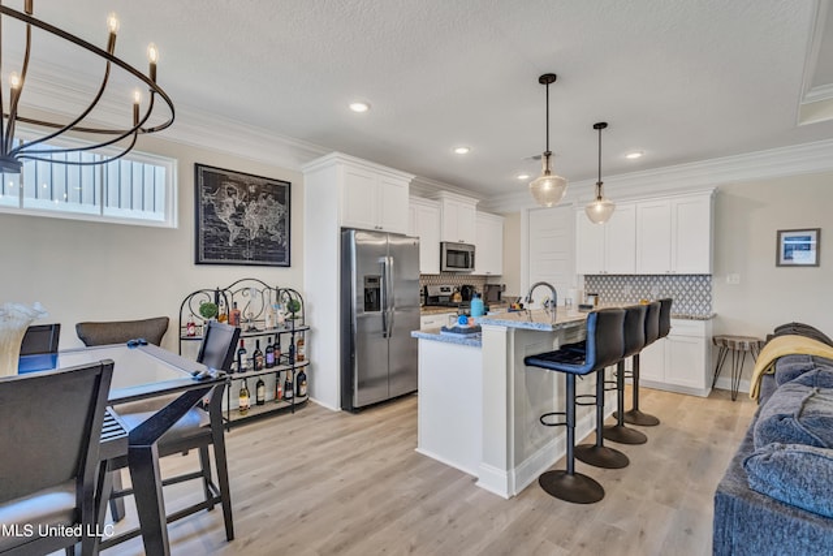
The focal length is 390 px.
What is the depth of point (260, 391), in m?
3.78
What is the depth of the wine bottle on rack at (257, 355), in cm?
364.8
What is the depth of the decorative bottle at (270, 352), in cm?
372.5
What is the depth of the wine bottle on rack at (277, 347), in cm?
388.8
